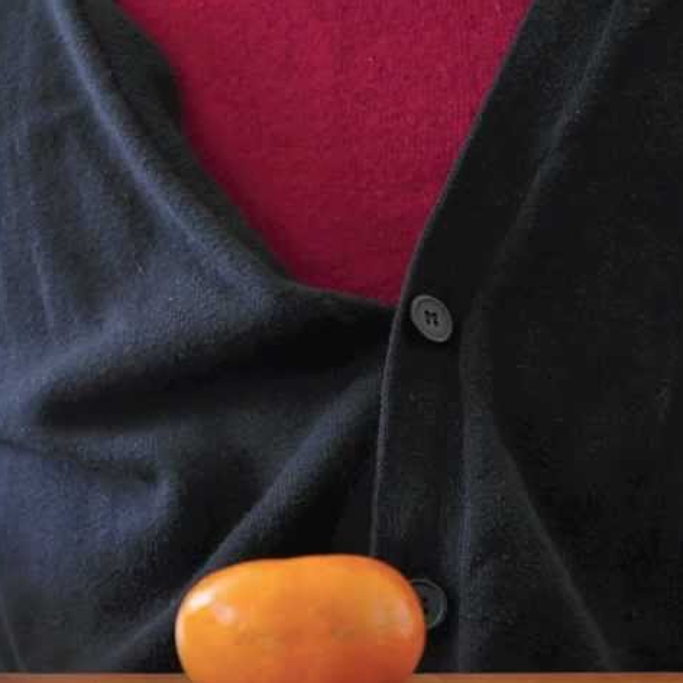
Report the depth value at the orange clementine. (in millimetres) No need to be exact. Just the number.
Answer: 392
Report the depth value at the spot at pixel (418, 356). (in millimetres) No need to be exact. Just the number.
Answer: 578
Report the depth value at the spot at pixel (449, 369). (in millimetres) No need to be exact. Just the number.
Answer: 584
